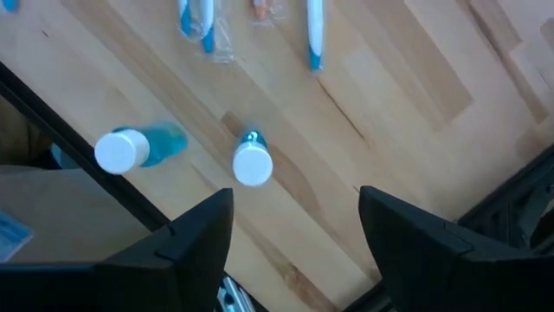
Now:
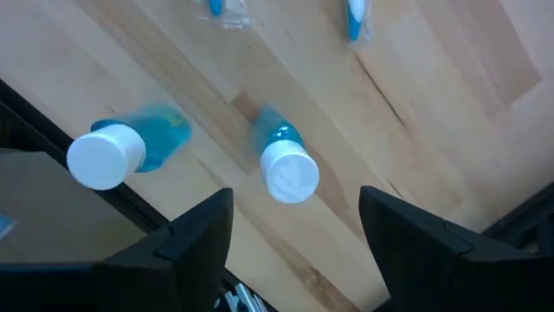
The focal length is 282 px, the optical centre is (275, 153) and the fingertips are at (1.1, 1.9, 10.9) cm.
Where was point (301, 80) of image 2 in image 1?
[276, 101]
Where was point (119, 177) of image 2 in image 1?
[129, 165]
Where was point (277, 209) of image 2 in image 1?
[260, 210]
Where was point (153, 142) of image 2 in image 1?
[156, 145]
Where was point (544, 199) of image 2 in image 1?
[490, 203]
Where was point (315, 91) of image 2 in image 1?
[287, 110]
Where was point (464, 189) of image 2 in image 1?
[422, 194]
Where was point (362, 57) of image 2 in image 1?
[324, 83]
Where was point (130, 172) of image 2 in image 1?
[136, 164]
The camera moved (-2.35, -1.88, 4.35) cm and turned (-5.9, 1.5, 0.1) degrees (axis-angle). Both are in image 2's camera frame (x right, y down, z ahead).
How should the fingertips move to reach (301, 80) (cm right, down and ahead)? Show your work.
Match in image 1: (276, 101)
Lens distortion: small
Corrected for the turn = (276, 101) rotated by (5.9, -1.5, -0.1) degrees = (268, 70)
Disparity in x = 268 - 301 = -33 px
Pixels from centre = 268 - 275 = -7 px
Depth = (focal length · move right - pixels from centre · move ahead) / disparity = (282 · (-2.35) - (-7) · 4.35) / (-33) = (-662.7 - (-30.45)) / (-33) = -632.25 / (-33) = 19.2 cm
Right of the camera = (x - centre x) · depth / focal length = (301 - 275) · 19.2 / 282 = 1.8 cm
Down from the camera = (y - centre y) · depth / focal length = (80 - 153) · 19.2 / 282 = -5.0 cm
Offset = (right, down, depth) - fingertips = (1.8, -5.0, 19.2) - (1.1, 1.9, 10.9) = (0.7, -6.9, 8.3) cm
Is that point where the fingertips would close? no
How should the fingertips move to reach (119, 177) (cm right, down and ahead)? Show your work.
Match in image 1: (129, 165)
Lens distortion: small
Corrected for the turn = (129, 165) rotated by (5.9, -1.5, -0.1) degrees = (119, 136)
Disparity in y = 136 - 177 = -41 px
Pixels from centre = 136 - 153 = -17 px
Depth = (focal length · move down - pixels from centre · move ahead) / disparity = (282 · (-1.88) - (-17) · 4.35) / (-41) = (-530.16 - (-73.95)) / (-41) = -456.21 / (-41) = 11.1 cm
Right of the camera = (x - centre x) · depth / focal length = (119 - 275) · 11.1 / 282 = -6.1 cm
Down from the camera = (y - centre y) · depth / focal length = (177 - 153) · 11.1 / 282 = 0.9 cm
Offset = (right, down, depth) - fingertips = (-6.1, 0.9, 11.1) - (1.1, 1.9, 10.9) = (-7.2, -1.0, 0.2) cm
Is that point where the fingertips would close? no
